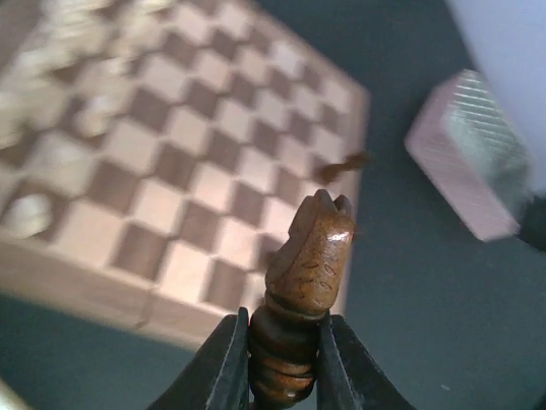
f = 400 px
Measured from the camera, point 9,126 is 21.5 centimetres away.
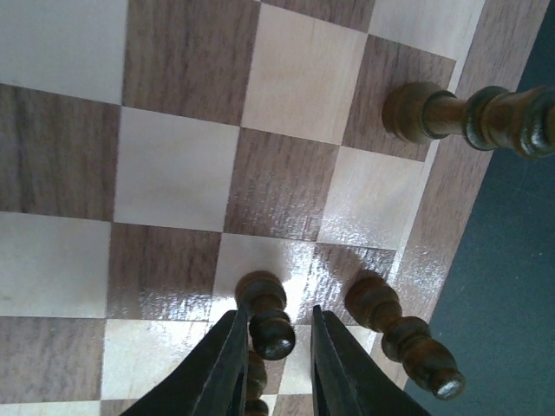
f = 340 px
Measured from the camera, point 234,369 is 7.6 centimetres away.
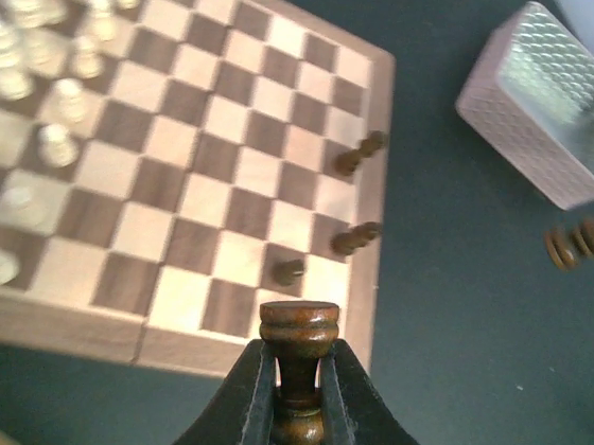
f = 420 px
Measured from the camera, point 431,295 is 34.1 centimetres away.
